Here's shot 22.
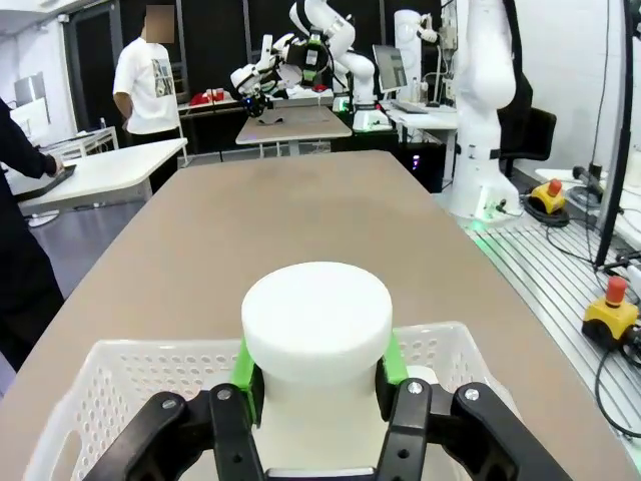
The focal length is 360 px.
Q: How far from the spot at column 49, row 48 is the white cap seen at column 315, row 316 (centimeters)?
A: roughly 559.7 cm
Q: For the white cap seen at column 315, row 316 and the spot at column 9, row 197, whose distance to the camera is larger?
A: the spot at column 9, row 197
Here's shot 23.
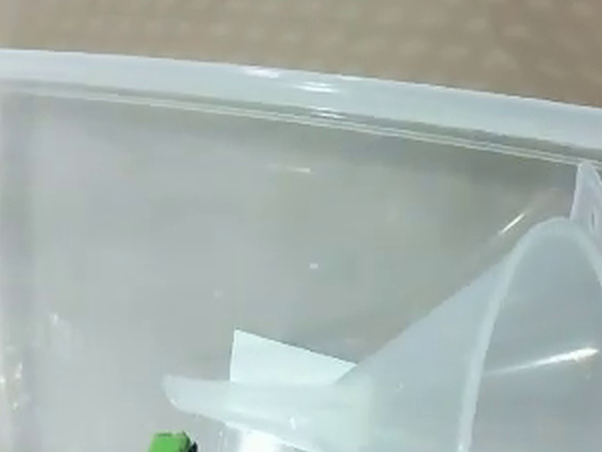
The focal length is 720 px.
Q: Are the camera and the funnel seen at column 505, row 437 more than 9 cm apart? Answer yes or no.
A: yes
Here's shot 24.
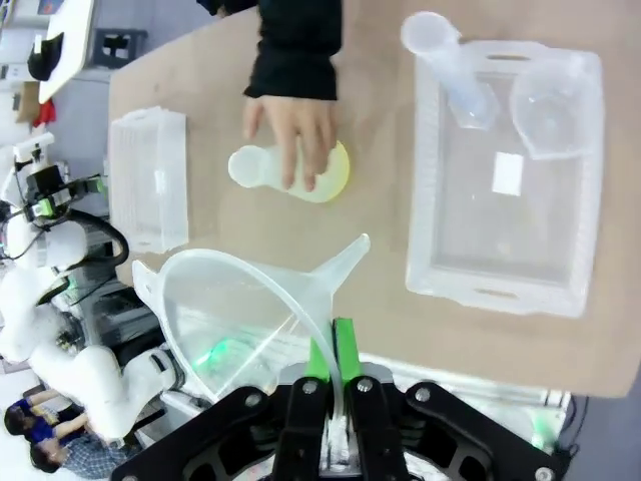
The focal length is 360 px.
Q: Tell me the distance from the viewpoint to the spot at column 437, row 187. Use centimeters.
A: roughly 44.4 cm
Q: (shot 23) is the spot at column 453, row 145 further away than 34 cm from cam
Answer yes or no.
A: no
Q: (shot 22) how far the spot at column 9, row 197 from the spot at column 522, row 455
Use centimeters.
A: roughly 118.6 cm
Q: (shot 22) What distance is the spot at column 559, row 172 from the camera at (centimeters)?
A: roughly 108.1 cm
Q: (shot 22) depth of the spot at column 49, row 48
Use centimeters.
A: roughly 337.6 cm
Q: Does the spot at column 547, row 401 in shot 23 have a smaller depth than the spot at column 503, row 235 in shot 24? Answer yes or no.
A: yes
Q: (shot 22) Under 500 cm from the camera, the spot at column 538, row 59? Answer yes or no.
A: yes
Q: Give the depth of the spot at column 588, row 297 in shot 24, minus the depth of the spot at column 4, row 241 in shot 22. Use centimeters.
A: -35.9 cm
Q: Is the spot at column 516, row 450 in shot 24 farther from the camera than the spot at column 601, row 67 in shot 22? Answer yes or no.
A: no
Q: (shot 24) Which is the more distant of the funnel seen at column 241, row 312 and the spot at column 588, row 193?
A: the spot at column 588, row 193
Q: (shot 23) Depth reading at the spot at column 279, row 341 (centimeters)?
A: roughly 23.3 cm
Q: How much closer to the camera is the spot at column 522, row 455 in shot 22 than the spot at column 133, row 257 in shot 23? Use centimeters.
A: 18.3 cm
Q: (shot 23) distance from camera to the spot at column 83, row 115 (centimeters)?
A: roughly 24.8 cm
